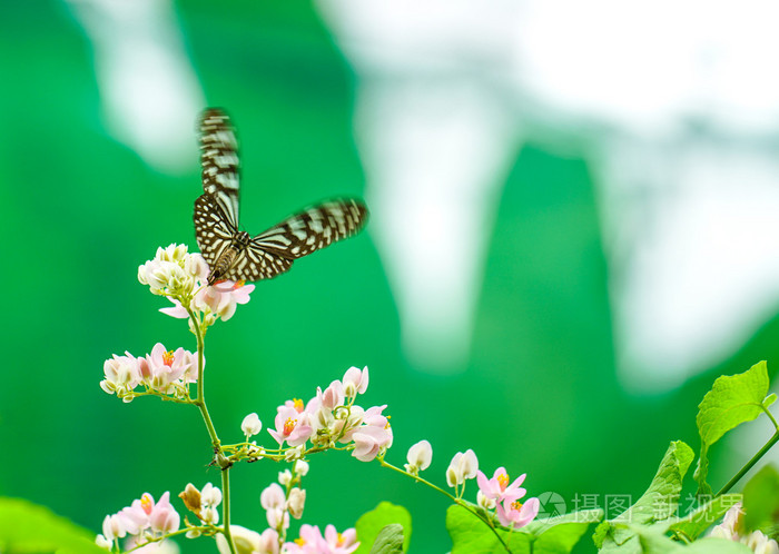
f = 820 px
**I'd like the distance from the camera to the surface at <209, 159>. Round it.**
The surface at <209, 159> sits about 36 cm away.

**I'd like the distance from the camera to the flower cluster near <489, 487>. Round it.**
The flower cluster near <489, 487> sits about 29 cm away.

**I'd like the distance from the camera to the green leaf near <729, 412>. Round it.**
The green leaf near <729, 412> sits about 29 cm away.

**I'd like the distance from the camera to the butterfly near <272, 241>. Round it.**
The butterfly near <272, 241> sits about 39 cm away.

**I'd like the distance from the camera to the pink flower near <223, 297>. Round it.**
The pink flower near <223, 297> sits about 30 cm away.

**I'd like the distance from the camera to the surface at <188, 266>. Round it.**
The surface at <188, 266> sits about 29 cm away.

